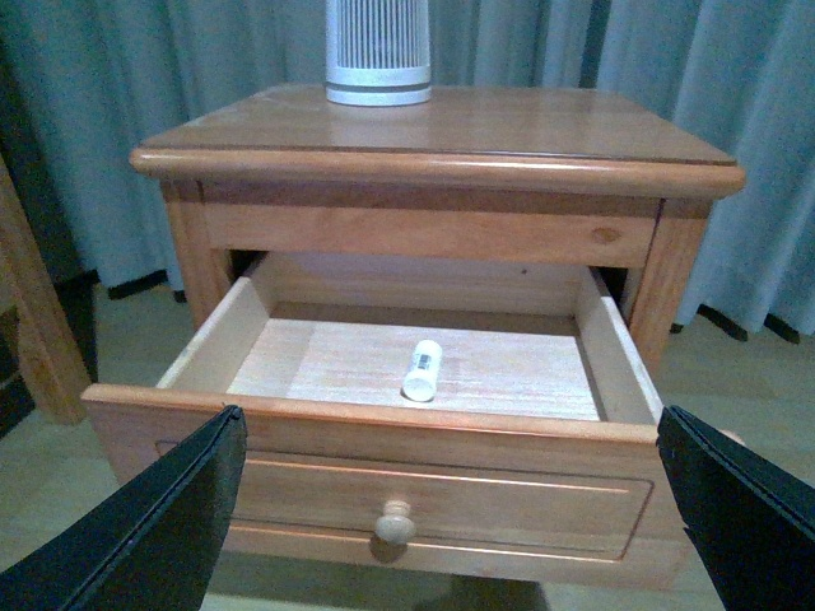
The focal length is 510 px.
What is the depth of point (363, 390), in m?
0.462
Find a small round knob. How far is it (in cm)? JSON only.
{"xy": [395, 521], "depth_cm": 31.6}
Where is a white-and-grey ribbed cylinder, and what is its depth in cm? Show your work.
Position in the image: (378, 52)
Edge pixels: (326, 53), (429, 53)
Size in the image = 429 − 326 = 103 px
Real size ≈ 12.3 cm
Depth = focal length × real size ÷ size in the image = 510 × 12.3 ÷ 103 = 60.9 cm
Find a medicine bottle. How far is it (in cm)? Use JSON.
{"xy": [422, 369], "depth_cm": 47.8}
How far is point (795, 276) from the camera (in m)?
1.034
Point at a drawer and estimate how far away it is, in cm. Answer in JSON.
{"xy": [320, 420], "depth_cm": 28.5}
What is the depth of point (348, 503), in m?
0.322
